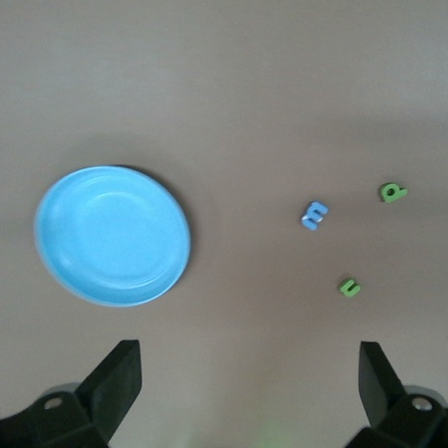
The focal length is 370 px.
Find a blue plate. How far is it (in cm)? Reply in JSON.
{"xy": [111, 232], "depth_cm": 50.9}
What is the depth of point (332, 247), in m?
0.536
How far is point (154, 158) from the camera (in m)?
0.486
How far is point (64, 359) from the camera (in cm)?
57.7
